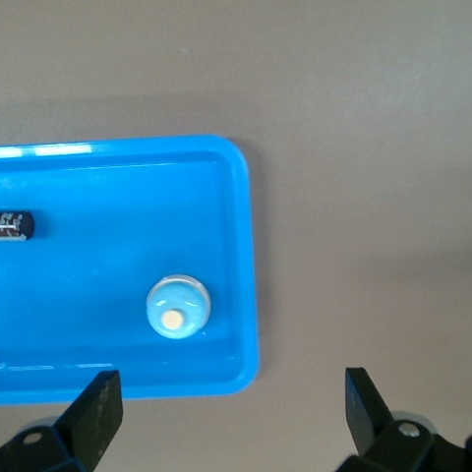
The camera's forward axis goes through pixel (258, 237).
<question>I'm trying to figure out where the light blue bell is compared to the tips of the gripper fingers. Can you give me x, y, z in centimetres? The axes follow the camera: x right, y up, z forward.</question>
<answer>(-6.6, -0.7, 20.3)</answer>
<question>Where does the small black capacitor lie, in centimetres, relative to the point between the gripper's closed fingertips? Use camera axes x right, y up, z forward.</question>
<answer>(-23.1, 7.2, 19.2)</answer>
